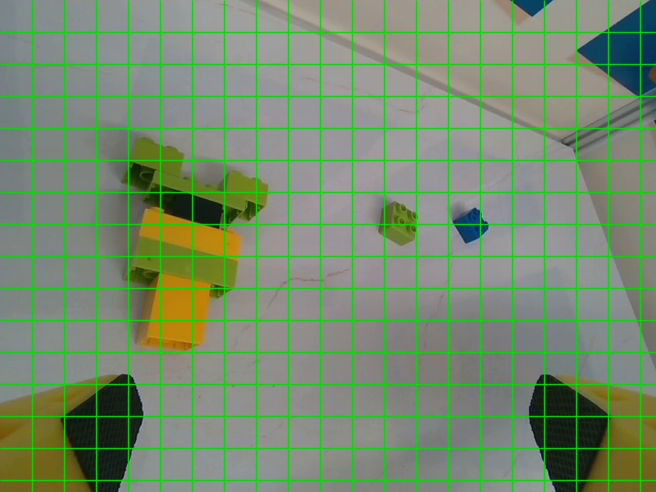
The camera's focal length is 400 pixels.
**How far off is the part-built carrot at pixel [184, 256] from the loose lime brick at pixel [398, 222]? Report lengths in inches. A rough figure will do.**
Approximately 8 inches.

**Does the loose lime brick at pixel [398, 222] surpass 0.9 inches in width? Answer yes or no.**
Yes.

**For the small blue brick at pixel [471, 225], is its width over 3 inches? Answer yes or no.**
No.

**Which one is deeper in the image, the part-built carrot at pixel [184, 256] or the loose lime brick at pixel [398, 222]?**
The loose lime brick.

